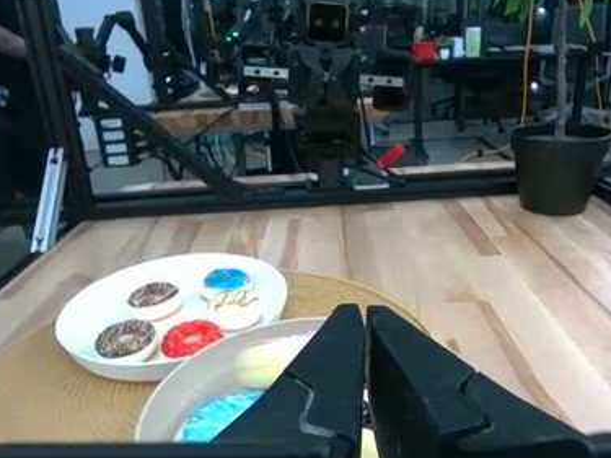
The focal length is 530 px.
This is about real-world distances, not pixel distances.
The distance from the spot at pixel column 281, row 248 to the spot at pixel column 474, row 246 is 0.221 m.
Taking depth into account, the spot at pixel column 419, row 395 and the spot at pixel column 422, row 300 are 0.424 m apart.
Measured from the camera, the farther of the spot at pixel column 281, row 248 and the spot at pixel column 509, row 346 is the spot at pixel column 281, row 248.
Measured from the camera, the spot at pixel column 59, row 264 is 0.626 m away.
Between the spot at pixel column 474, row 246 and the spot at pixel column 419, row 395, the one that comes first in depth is the spot at pixel column 419, row 395.
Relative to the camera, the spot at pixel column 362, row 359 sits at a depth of 0.080 m.
